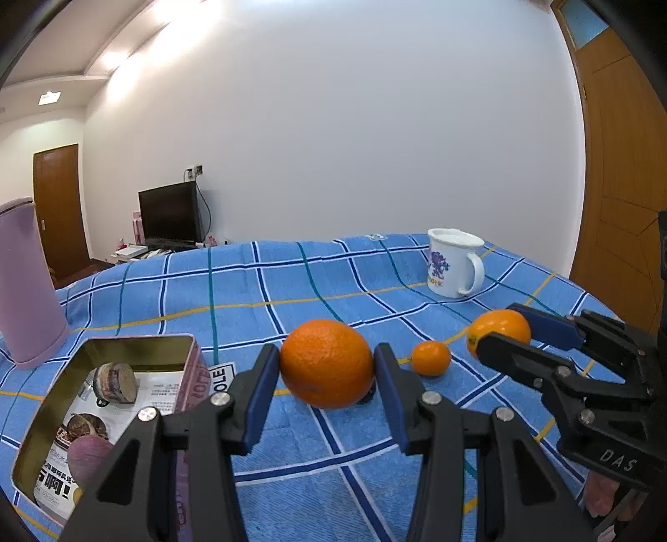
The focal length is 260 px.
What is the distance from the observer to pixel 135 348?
19.6 cm

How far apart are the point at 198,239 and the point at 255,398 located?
5.920ft

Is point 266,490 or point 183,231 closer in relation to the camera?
point 266,490

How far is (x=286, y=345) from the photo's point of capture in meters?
0.114

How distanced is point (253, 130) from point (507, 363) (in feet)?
5.407

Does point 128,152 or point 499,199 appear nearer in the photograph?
point 499,199

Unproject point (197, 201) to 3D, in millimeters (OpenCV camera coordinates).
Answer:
(-938, -613, 1622)

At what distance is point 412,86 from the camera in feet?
3.072

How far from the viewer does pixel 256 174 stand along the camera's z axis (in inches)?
55.64

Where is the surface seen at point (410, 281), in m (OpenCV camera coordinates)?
(0.148, -0.007, 0.433)

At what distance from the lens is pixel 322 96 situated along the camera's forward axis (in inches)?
43.57

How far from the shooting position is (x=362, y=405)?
0.640ft

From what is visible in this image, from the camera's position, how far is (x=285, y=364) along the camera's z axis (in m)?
0.110

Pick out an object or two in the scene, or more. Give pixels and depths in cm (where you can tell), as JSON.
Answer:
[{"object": "open gold tin", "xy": [104, 346]}, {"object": "big round orange", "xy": [326, 363], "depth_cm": 10.5}, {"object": "blue plaid cloth", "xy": [292, 292], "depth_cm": 37.1}]

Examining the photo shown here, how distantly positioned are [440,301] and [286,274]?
0.785 ft

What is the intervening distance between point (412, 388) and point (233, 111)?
1.787 meters

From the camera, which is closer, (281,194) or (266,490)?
(266,490)

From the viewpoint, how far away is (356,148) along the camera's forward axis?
1.174 m
